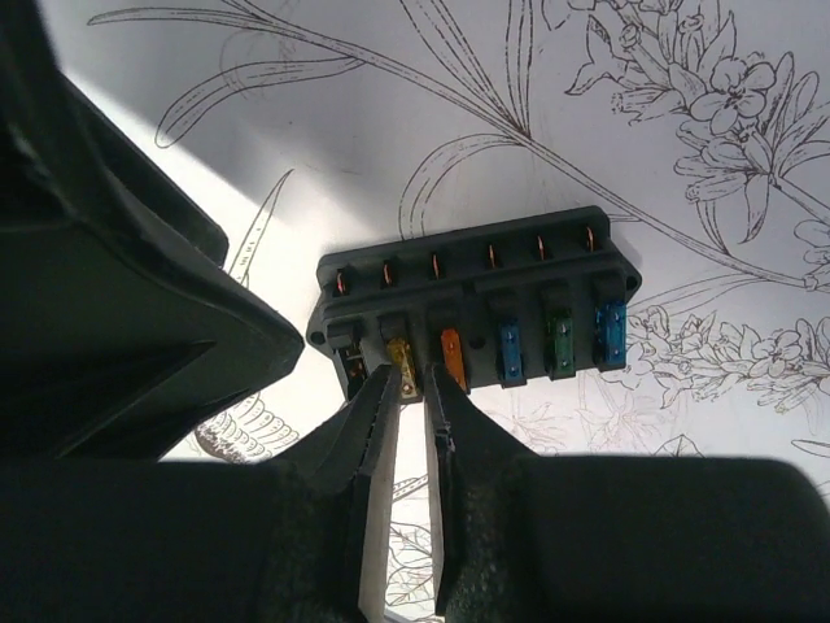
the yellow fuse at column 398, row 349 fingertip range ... 0.8cm
